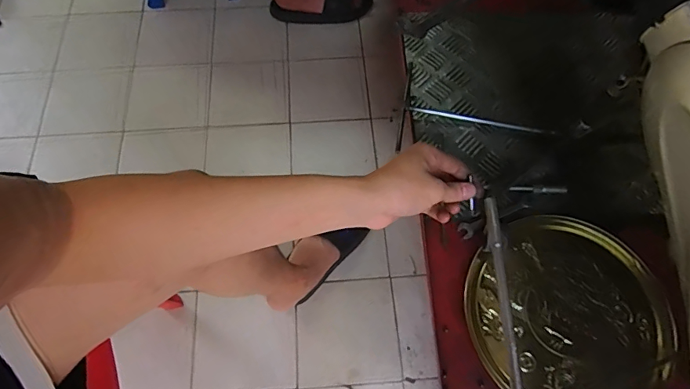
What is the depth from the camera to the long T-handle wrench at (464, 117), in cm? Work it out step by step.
Edge pixels: (395, 150), (558, 133)
Actual size across the view: about 25.7 cm
Size in the image = sqrt((558 - 395)^2 + (150 - 133)^2) = 164 px
Focal length: about 440 px
Depth = focal length * actual size / size in the image = 440 * 25.7 / 164 = 69.0 cm
